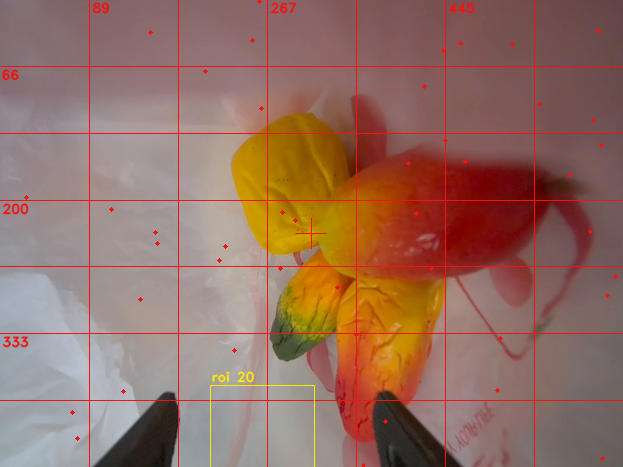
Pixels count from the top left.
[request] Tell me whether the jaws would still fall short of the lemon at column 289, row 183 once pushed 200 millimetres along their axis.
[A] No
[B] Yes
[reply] A
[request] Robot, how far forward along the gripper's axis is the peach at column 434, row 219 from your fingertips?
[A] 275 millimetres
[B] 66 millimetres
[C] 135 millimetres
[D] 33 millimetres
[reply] D
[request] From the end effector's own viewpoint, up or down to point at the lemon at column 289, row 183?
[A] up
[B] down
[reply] A
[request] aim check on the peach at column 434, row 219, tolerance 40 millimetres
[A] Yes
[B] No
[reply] B
